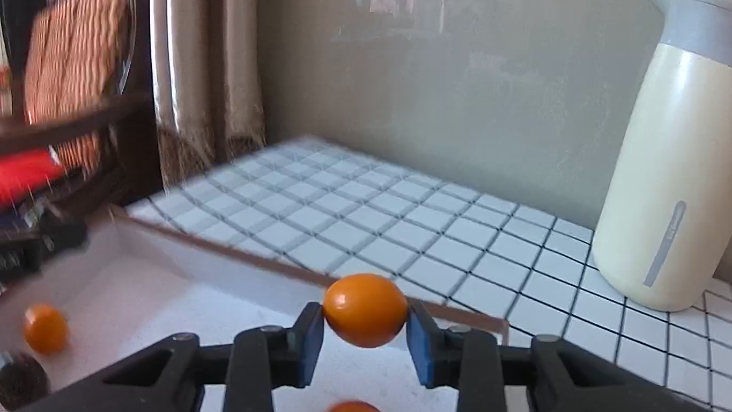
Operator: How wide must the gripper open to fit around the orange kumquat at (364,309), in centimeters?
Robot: 2.9 cm
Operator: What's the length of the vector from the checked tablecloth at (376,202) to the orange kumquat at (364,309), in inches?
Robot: 12.0 in
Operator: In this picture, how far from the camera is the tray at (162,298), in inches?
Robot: 11.0 in
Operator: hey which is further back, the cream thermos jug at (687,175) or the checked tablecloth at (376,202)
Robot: the checked tablecloth
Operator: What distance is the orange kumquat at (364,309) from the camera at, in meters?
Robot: 0.135 m
